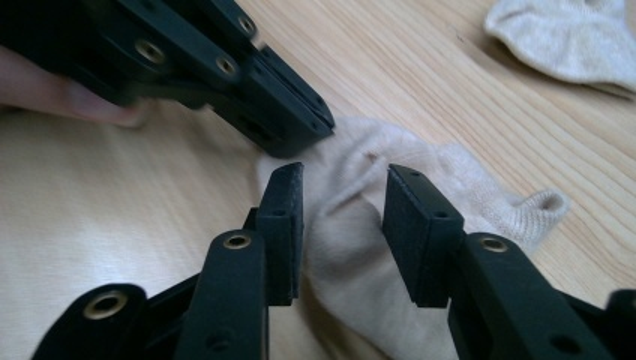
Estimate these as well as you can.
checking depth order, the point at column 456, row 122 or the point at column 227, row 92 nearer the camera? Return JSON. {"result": "point at column 227, row 92"}
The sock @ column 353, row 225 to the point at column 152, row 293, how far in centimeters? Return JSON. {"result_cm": 6.8}
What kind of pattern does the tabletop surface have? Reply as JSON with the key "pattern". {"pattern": "wood grain"}
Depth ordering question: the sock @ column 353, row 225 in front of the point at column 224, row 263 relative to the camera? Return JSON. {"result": false}
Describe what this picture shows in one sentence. Black robotic gripper fingers are positioned around a crumpled beige sock on a light wooden table, with another piece of beige fabric partly visible at the upper right.
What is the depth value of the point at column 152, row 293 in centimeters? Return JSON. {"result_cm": 10.5}
